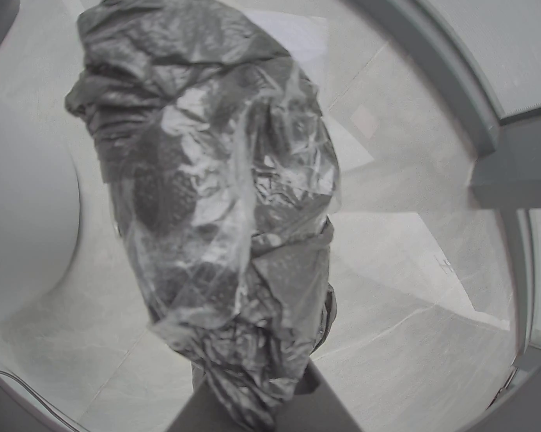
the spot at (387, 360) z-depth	234 mm.
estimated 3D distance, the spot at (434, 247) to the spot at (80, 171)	438 mm.
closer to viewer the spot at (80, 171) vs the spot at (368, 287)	The spot at (80, 171).
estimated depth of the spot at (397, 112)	219 mm.
